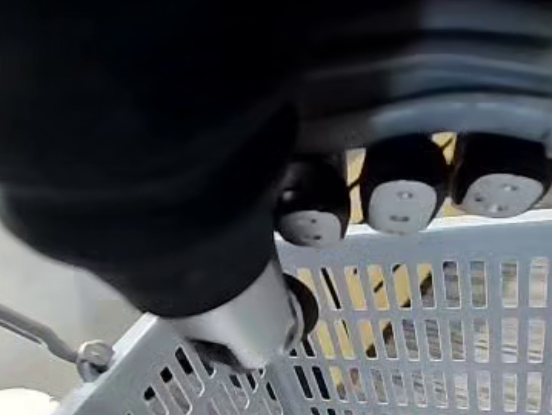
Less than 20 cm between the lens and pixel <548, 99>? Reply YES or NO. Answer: YES
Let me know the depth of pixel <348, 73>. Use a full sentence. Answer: The scene depth at pixel <348, 73> is 7.2 cm.
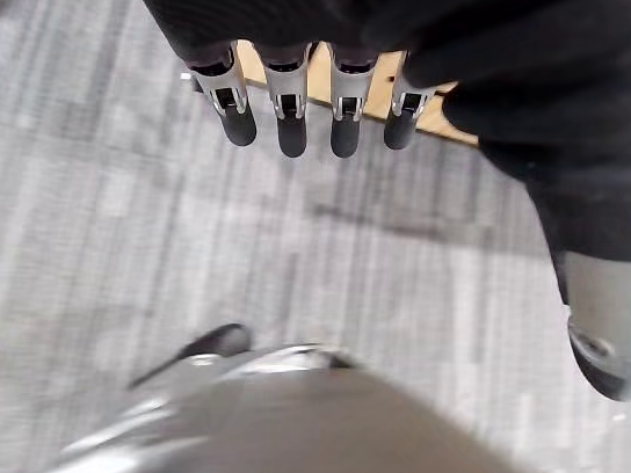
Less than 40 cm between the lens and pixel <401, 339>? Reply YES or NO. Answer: NO
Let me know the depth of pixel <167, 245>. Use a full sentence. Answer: The scene depth at pixel <167, 245> is 54.4 cm.
